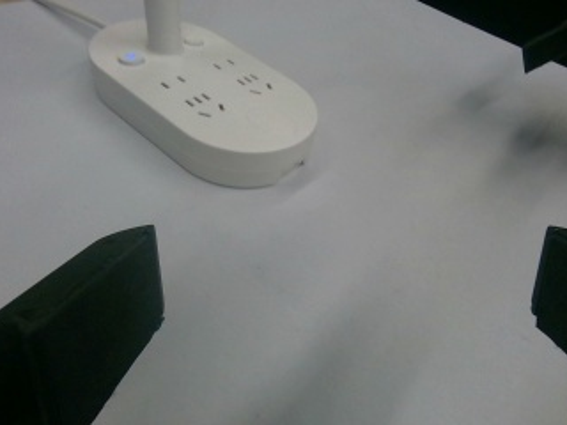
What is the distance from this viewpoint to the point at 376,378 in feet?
0.583

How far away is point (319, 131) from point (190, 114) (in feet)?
0.341

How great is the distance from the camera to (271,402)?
165 mm

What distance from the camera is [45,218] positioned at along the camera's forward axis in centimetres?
21.0

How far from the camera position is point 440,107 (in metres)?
0.353

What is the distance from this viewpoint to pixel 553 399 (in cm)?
18.2

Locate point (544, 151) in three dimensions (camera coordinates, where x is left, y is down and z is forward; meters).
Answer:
(-0.238, -0.056, 0.331)

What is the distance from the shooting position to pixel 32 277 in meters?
0.188

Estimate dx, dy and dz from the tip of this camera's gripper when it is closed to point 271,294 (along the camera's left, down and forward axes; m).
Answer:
(0.024, 0.035, 0.087)

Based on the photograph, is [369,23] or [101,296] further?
[369,23]

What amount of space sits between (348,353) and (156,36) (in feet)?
0.772

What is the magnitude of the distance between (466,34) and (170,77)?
41.4 cm

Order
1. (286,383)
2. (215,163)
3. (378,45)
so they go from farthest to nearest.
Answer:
(378,45) → (215,163) → (286,383)

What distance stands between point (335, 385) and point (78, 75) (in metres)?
0.281

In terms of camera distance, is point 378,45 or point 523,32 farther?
point 523,32

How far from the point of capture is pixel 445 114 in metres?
0.346

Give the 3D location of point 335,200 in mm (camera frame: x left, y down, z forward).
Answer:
(-35, -8, 250)

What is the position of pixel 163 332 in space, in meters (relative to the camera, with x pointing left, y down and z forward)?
(0.054, 0.055, 0.179)

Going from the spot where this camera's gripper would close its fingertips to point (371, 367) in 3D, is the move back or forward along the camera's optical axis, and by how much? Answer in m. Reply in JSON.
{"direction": "forward", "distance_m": 0.068}

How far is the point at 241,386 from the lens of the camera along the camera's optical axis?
16.8cm

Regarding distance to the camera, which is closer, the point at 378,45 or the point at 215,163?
the point at 215,163

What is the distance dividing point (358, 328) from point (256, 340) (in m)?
0.052

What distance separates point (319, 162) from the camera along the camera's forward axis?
10.76 inches

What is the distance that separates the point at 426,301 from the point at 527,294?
0.070m

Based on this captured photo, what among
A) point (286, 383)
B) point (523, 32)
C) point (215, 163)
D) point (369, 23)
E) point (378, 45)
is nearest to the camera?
point (286, 383)

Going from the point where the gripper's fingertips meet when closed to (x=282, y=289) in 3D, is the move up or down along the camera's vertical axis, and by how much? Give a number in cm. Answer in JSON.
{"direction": "down", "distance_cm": 3.3}

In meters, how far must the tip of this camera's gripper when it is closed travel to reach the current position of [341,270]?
0.107
